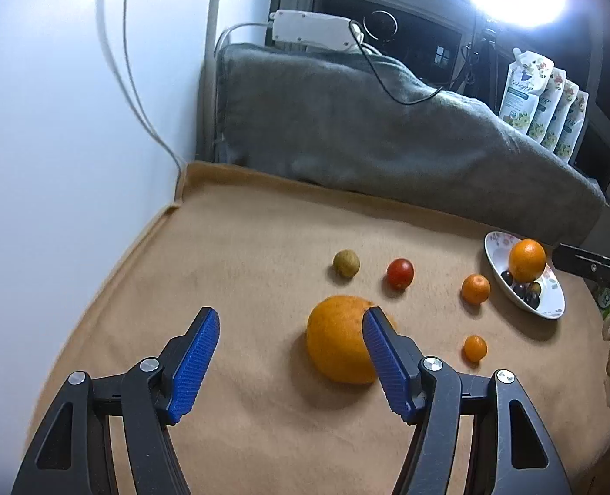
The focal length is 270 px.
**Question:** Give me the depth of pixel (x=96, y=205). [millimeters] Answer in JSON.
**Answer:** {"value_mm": 172}

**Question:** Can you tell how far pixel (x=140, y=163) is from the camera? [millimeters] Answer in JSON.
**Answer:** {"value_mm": 223}

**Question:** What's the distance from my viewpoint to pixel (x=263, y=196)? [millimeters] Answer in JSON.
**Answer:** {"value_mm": 352}

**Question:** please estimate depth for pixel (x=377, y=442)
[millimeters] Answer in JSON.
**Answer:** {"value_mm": 151}

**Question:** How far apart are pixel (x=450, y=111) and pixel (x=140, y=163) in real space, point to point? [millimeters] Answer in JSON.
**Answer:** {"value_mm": 385}

